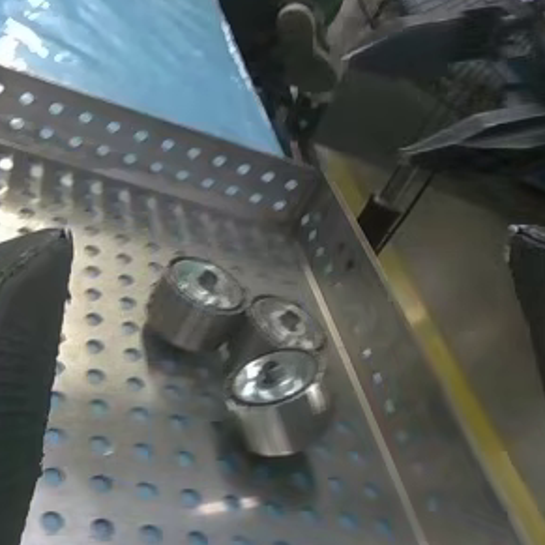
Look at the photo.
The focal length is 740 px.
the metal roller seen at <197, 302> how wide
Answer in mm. 36 millimetres
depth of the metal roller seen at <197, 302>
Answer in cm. 28.8 centimetres
